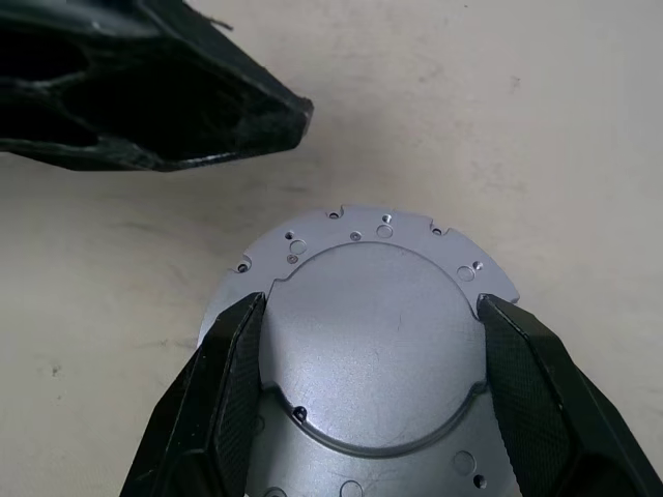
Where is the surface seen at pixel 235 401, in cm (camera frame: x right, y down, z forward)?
(-1.7, 2.8, 7.2)

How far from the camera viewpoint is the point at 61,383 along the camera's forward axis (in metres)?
0.11

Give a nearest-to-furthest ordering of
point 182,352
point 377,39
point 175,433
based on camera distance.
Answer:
point 175,433 → point 182,352 → point 377,39

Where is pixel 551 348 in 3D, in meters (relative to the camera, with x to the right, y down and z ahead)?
(0.042, 0.020, 0.076)

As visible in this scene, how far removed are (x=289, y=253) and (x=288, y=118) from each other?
0.134 feet

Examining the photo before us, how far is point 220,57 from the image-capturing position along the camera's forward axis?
0.218ft

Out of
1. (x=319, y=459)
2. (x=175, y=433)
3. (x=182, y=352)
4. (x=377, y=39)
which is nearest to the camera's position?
(x=175, y=433)

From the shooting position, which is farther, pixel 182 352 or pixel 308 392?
pixel 182 352

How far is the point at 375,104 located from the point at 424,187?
4.8cm

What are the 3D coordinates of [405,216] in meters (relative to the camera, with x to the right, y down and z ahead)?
(0.022, -0.008, 0.117)

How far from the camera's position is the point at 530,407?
0.07 m

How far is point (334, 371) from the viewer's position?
3.64 inches

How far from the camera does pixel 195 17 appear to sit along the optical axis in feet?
0.22

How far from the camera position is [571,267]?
0.14 metres

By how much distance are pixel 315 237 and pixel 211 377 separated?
51 mm

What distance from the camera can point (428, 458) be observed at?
0.275 ft

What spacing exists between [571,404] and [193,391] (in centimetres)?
6.2

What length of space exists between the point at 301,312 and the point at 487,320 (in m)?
0.04

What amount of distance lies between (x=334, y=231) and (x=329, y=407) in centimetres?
4.6

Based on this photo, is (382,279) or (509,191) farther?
(509,191)

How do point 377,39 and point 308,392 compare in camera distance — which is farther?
point 377,39

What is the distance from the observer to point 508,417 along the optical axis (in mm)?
82

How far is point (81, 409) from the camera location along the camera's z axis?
111mm
